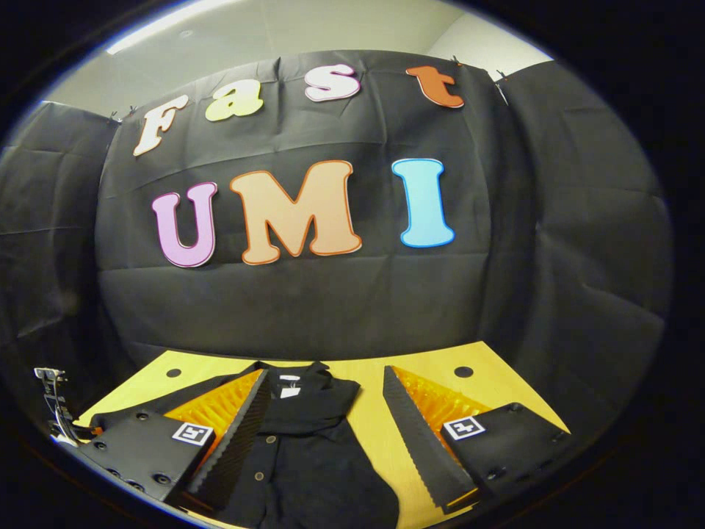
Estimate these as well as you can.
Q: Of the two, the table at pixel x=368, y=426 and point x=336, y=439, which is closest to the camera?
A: That's point x=336, y=439.
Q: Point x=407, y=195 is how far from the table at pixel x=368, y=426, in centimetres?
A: Just about 63.8 cm.
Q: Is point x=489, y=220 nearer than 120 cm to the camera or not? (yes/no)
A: yes
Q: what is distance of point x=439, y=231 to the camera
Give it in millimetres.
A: Maybe 649 mm.
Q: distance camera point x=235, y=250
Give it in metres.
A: Maybe 0.649 m.
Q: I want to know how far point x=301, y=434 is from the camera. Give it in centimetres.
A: About 32.0 cm from the camera.
